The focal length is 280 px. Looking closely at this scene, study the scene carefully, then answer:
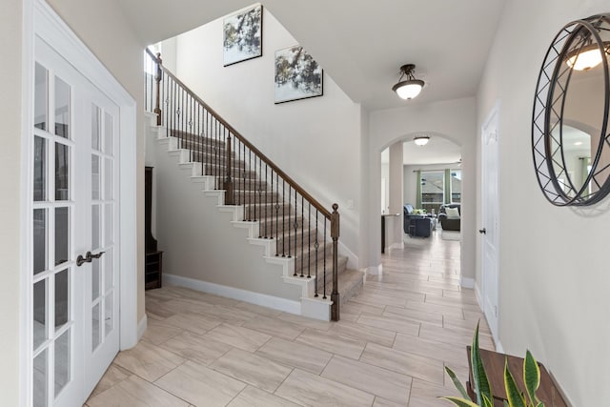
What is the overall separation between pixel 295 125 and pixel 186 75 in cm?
324

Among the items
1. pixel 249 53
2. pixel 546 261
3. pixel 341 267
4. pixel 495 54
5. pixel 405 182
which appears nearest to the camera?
pixel 546 261

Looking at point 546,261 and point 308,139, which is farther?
point 308,139

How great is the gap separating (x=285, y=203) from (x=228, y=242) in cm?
150

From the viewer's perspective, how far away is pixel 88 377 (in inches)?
71.0

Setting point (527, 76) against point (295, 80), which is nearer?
point (527, 76)

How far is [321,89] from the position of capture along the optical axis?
4.56m

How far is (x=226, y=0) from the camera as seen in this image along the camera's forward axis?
2.04 m

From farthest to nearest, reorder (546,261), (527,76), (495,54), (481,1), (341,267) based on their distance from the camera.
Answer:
(341,267) → (495,54) → (481,1) → (527,76) → (546,261)

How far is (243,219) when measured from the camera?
357 cm

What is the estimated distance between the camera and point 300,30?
8.02ft

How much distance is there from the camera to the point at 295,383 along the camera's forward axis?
6.50 feet

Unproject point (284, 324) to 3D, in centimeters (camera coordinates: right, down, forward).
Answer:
(-21, 126, 290)

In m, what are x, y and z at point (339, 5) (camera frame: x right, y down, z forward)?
(0.27, -1.53, 2.15)

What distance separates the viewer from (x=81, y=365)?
1724 mm

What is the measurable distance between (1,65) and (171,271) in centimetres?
353

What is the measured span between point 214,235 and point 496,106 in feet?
11.1

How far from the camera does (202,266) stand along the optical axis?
3783 mm

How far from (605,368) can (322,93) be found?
4416mm

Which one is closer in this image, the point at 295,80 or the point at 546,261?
the point at 546,261

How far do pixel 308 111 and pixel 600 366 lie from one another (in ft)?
14.6

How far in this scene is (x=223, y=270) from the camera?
3625 mm

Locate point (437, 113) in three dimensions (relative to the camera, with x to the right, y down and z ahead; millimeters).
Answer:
(2013, -1356, 4203)
